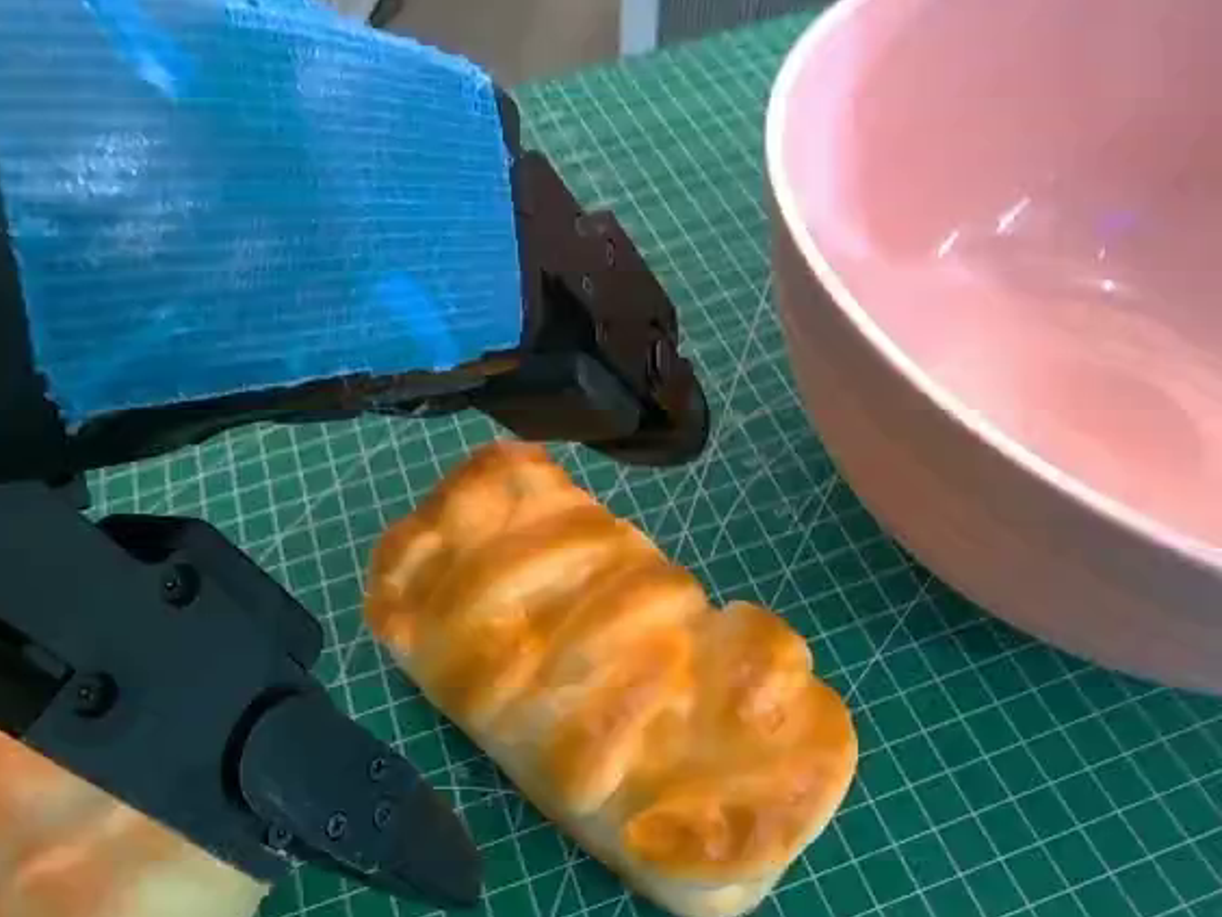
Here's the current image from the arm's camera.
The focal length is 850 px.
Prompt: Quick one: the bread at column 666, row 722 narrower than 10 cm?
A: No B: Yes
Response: B

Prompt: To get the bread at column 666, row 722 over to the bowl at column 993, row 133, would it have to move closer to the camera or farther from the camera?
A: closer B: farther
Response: B

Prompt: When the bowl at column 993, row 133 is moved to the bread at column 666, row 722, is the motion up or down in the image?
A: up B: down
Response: B

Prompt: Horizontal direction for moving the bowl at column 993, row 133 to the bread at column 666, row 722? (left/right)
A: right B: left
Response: B

